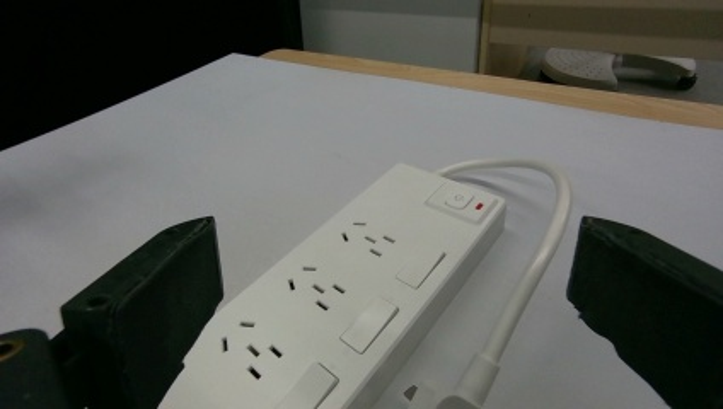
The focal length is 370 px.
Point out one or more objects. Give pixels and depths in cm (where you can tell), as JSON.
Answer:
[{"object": "white cord", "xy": [541, 263]}, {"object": "switch", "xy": [461, 201], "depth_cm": 23.0}]

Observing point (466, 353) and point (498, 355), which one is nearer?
point (498, 355)

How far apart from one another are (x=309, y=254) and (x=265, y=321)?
46 mm

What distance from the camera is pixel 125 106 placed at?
496mm

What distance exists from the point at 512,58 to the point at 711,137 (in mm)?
1510

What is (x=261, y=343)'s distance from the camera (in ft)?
0.57

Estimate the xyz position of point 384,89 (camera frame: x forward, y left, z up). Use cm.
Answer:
(43.9, -2.9, 13.8)

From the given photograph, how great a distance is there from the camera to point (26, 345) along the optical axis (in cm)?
5.6

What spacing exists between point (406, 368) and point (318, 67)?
1.481ft

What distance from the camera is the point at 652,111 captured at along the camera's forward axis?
1.192 ft

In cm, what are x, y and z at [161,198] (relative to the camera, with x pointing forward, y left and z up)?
(31.9, 17.2, 0.6)

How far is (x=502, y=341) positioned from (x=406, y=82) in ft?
1.19

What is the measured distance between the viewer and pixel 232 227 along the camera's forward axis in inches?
10.98

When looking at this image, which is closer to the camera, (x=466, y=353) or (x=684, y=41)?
(x=466, y=353)

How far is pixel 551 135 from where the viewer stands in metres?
0.32

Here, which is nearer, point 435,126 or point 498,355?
point 498,355

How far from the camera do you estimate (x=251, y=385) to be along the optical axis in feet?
0.52

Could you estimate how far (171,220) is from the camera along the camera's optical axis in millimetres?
294
